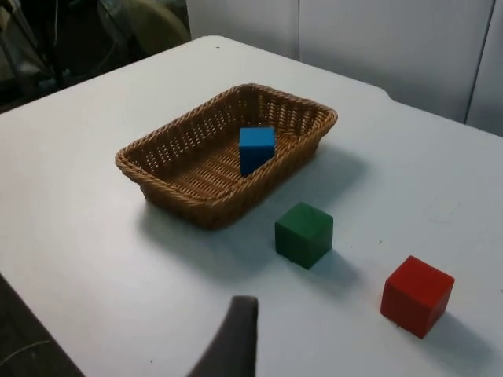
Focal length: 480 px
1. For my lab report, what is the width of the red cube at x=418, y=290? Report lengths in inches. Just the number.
2.7
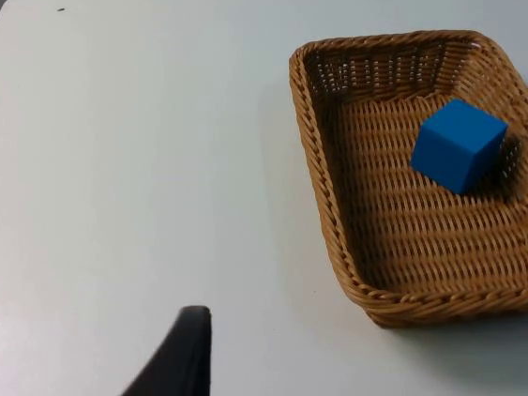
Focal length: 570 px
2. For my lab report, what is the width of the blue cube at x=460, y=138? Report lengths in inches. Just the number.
2.9
